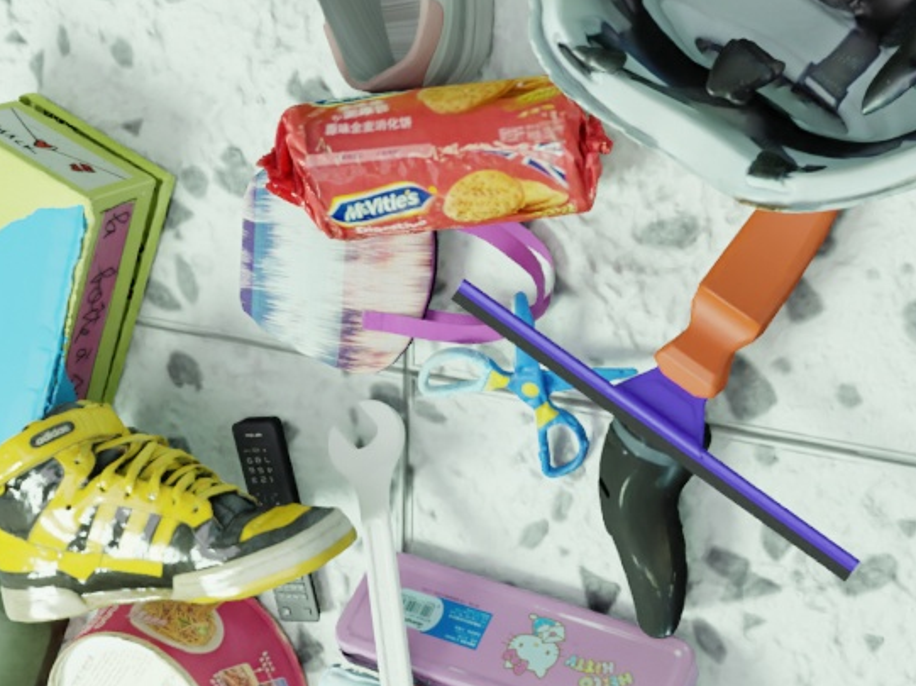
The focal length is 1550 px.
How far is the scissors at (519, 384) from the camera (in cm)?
85.8
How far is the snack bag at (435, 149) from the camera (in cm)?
79.7
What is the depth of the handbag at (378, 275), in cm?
86.4
